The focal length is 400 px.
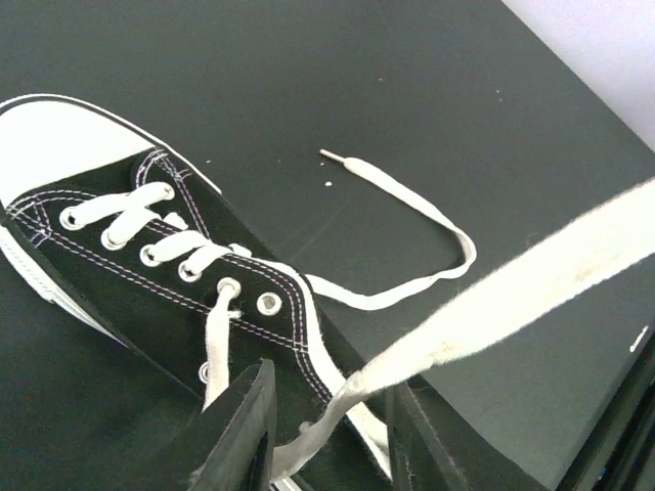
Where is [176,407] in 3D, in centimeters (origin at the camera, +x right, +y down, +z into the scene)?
(-6.6, 6.9, 17.2)

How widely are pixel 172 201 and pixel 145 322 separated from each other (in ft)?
0.20

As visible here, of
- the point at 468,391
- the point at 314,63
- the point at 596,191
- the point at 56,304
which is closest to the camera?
the point at 56,304

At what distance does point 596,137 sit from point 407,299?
401mm

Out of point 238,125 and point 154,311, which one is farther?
point 238,125

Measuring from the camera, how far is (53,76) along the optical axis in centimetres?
23.3

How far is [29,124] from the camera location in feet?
0.56

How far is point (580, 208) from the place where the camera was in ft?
1.27

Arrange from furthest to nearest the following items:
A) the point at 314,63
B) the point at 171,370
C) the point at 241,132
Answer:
the point at 314,63
the point at 241,132
the point at 171,370

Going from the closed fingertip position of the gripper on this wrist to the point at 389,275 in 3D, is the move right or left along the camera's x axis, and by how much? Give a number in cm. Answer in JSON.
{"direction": "right", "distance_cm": 3.8}

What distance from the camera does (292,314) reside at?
0.16m

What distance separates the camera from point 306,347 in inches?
6.46

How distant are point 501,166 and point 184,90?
0.917ft

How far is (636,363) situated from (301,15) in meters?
0.41

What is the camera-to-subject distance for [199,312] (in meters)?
0.16

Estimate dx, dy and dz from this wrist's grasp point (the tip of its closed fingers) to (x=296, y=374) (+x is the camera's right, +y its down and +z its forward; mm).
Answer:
(-14, 19, 69)

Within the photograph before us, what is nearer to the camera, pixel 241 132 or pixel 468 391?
pixel 468 391

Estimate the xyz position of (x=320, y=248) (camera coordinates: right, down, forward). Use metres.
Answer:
(-0.004, -0.001, 0.245)

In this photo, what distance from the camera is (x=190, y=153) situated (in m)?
0.24

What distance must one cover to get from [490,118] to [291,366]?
1.161ft

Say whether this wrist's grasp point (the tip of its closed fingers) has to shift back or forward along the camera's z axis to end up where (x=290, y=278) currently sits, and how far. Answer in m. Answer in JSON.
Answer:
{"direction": "forward", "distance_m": 0.070}

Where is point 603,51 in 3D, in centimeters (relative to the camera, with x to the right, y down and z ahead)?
(39.8, -28.6, 57.1)

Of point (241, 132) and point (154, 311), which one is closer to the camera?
point (154, 311)

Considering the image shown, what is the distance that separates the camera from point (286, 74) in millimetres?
317

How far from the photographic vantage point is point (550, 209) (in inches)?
14.38

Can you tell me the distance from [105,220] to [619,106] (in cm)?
69.1

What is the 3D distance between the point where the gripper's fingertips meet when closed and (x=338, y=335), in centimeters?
9.0
